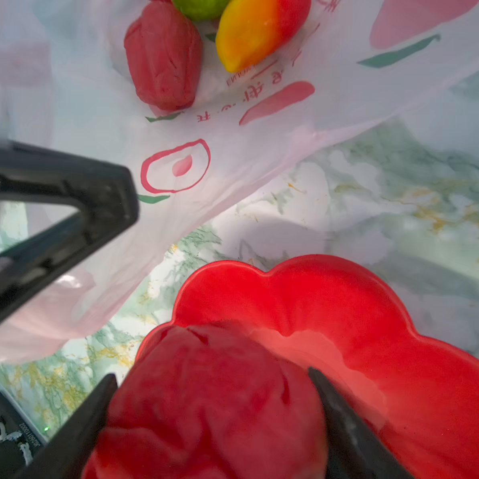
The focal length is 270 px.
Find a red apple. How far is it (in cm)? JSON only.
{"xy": [163, 54], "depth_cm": 23.9}
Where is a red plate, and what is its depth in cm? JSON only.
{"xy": [384, 324], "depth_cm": 16.3}
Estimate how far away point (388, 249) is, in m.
0.19
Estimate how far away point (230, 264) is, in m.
0.19
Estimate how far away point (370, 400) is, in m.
0.20
